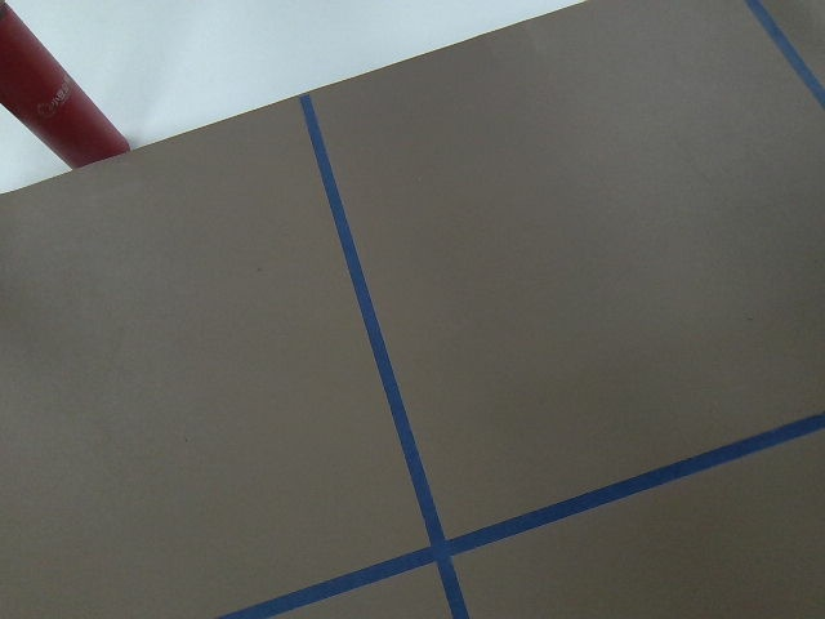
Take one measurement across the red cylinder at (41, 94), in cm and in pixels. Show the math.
Actual size: about 6.0 cm
Endpoints: (17, 117), (66, 73)
Size in the image = sqrt((66 - 17)^2 + (117 - 73)^2) = 66 px
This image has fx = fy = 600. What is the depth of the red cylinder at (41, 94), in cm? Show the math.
Depth = focal length * actual size / size in the image = 600 * 6.0 / 66 = 54.5 cm
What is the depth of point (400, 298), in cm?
46.2
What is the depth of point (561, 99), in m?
0.51
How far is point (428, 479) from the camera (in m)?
0.41
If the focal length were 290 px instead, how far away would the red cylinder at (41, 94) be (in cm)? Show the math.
Depth = focal length * actual size / size in the image = 290 * 6.0 / 66 = 26.4 cm
